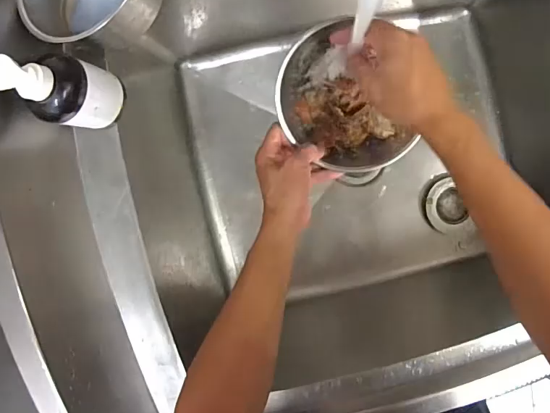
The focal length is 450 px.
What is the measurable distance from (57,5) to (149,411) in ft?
1.670

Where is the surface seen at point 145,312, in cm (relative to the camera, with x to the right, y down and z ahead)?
(-16.2, 13.0, 52.4)

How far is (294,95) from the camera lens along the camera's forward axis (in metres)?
0.555

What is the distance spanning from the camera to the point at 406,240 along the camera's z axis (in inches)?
32.81

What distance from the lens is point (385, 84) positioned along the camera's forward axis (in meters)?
0.373

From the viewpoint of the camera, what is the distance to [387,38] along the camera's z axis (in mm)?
374

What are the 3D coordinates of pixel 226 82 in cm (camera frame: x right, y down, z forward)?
(-9.7, -23.3, 82.8)

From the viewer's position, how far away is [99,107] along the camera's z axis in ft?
1.427

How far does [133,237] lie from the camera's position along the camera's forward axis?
50.9 centimetres

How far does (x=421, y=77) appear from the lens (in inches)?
14.13

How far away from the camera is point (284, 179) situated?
19.60 inches

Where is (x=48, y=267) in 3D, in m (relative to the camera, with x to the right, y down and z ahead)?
(-0.230, 0.066, 0.407)

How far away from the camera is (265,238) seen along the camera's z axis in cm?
48.9

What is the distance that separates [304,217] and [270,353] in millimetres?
157
